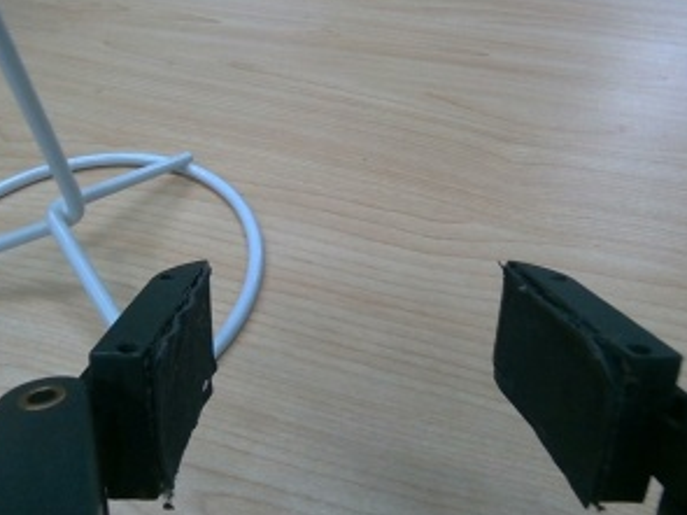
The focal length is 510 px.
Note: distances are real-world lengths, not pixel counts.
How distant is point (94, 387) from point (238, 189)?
0.513 ft

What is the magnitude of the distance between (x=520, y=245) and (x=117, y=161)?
174mm

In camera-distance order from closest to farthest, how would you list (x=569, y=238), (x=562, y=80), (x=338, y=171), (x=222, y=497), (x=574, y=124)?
(x=222, y=497) < (x=569, y=238) < (x=338, y=171) < (x=574, y=124) < (x=562, y=80)

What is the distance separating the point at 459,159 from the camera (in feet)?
0.760

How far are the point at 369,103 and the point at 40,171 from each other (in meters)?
0.159

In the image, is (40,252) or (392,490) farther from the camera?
(40,252)

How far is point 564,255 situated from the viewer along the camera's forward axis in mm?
192

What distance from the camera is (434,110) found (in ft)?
0.850

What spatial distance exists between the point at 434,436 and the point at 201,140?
17.0 centimetres

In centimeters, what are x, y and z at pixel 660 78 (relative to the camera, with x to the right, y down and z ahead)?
(17.2, -9.8, 28.7)

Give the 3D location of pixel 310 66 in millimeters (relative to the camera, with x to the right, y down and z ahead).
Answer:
(-19, -109, 290)

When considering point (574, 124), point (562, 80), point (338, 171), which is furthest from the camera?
point (562, 80)

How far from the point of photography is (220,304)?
17.2cm

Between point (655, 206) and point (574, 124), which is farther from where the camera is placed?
point (574, 124)

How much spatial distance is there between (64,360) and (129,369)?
110 mm

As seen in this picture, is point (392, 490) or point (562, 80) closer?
point (392, 490)

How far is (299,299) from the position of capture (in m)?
0.174

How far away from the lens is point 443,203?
21.1 cm

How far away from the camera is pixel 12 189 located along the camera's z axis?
0.687ft

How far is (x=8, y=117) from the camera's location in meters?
0.250

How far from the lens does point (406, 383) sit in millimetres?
154

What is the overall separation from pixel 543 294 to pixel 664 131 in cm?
20.9

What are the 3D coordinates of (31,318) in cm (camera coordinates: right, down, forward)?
(-10.7, 2.1, 16.5)
